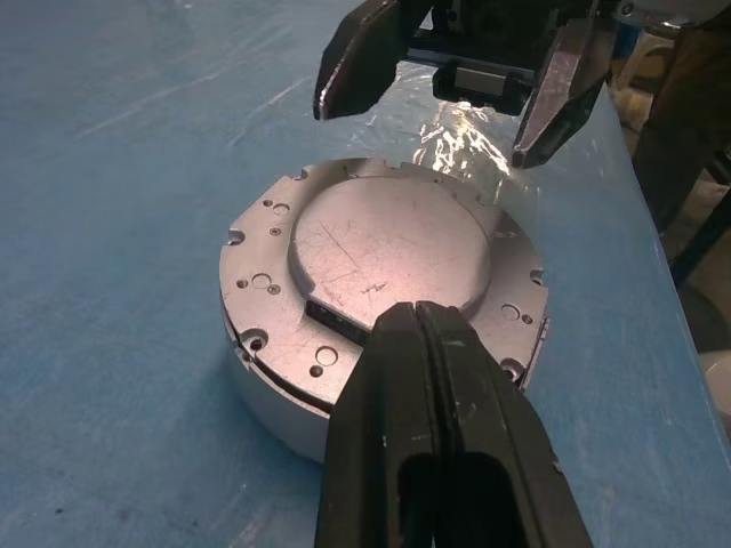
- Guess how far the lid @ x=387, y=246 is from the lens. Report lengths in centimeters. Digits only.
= 12.3
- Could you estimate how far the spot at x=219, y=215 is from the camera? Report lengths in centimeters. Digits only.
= 20.2
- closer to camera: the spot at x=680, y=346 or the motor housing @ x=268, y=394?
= motor housing @ x=268, y=394
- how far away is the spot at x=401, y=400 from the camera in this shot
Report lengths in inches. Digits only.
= 2.6
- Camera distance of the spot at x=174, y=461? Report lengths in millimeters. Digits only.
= 120
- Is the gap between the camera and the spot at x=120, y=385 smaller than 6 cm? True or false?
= False.
